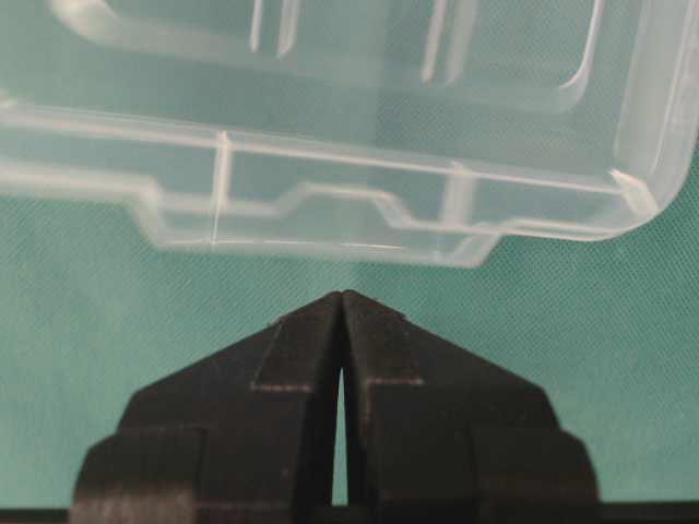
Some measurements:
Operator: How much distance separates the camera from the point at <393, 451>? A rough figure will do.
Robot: Roughly 8 cm.
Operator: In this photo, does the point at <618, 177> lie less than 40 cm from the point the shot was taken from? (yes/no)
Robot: yes
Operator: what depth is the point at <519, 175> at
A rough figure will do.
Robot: It's about 20 cm away.
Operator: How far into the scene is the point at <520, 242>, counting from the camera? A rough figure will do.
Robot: About 21 cm.
